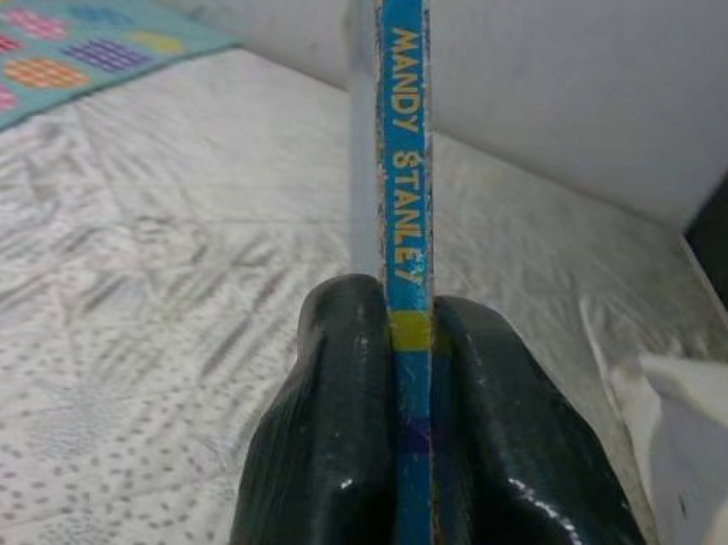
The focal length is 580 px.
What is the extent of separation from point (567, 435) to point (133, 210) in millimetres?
787

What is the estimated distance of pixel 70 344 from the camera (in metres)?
0.56

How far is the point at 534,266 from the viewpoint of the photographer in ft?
3.36

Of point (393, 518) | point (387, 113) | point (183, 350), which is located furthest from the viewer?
point (183, 350)

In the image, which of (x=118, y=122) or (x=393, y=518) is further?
(x=118, y=122)

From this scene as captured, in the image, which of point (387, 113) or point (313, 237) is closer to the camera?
point (387, 113)

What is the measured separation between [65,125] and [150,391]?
55.0cm

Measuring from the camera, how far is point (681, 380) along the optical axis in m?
0.70

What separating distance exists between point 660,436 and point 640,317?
38.4 cm

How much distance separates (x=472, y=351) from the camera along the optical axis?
7.3 centimetres

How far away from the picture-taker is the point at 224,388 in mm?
577

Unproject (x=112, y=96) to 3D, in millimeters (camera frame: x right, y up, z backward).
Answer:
(-441, 309, -1014)

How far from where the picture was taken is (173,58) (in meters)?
1.24

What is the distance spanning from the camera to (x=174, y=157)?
0.92 metres

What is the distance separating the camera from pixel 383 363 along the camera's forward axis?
71mm

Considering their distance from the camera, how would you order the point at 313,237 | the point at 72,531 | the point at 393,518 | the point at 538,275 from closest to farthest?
1. the point at 393,518
2. the point at 72,531
3. the point at 313,237
4. the point at 538,275

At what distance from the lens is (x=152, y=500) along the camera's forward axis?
464 mm

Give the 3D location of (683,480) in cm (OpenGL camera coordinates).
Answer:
(33.3, -21.7, -59.8)

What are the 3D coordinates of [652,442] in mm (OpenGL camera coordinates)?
(339, -200, -676)

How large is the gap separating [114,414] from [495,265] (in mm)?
656

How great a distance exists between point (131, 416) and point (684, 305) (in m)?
1.00

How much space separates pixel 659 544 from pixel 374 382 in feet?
2.20
